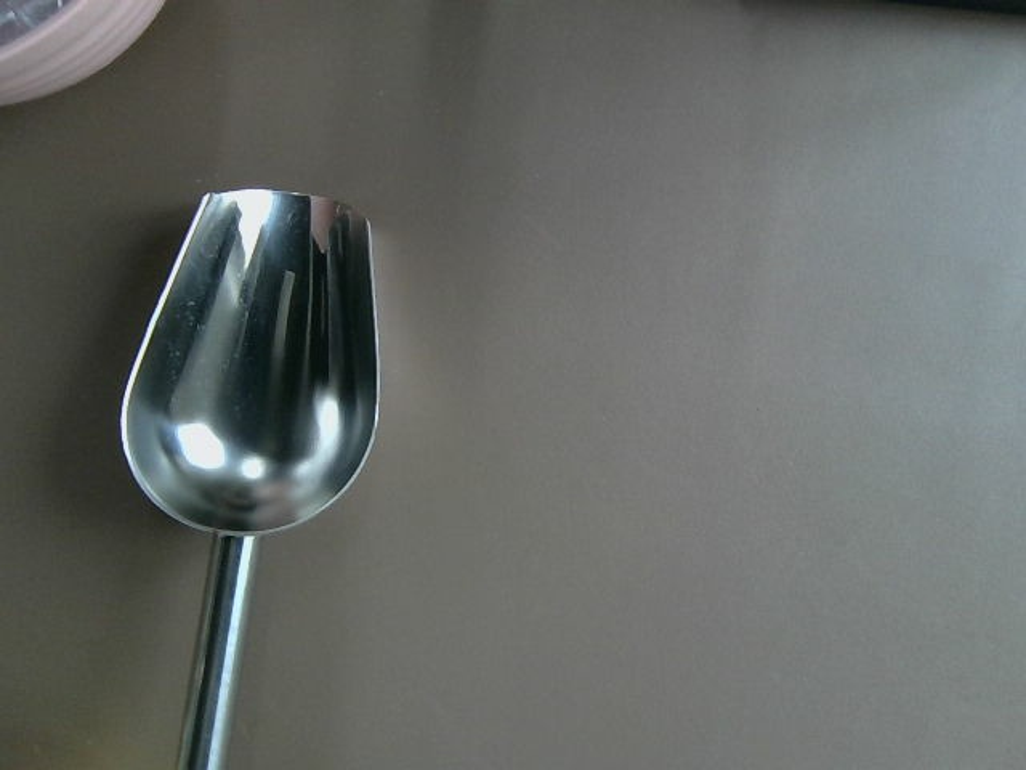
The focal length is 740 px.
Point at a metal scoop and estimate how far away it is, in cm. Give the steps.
Position in the image: (250, 405)
Opposite edges: (122, 435), (322, 509)
Apparent size = √((322 − 122)² + (509 − 435)²) = 213 px
True size ≈ 8.0 cm
Distance = focal length × true size / apparent size = 740 × 8.0 / 213 = 27.8 cm
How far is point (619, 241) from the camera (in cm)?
34.2
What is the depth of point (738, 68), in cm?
34.6
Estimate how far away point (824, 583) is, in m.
0.35
